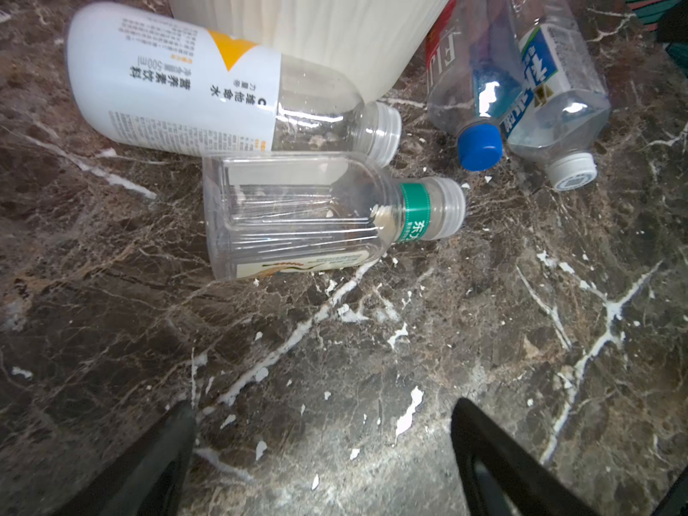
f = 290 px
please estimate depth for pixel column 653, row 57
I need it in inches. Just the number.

18.1

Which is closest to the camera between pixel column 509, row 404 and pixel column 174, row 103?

pixel column 174, row 103

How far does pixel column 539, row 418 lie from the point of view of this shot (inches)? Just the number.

8.8

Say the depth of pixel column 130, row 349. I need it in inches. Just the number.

6.0

